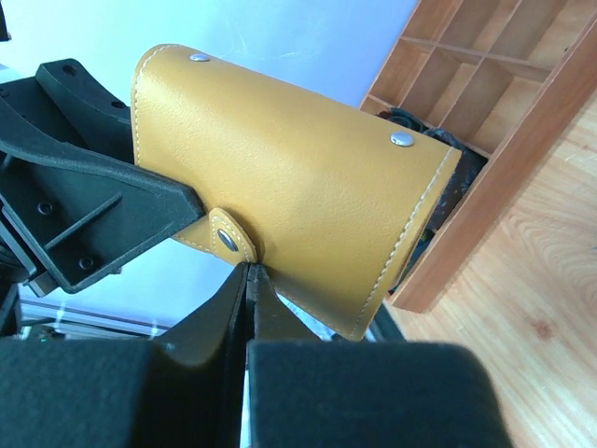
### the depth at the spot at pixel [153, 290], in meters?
~0.683 meters

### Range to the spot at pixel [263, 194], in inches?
~4.8 inches

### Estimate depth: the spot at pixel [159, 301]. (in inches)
~27.4 inches

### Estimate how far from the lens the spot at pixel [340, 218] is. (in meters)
~0.112 meters

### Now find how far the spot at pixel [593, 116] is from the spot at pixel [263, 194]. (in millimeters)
~363 millimeters

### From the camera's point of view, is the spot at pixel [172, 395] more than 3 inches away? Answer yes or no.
no

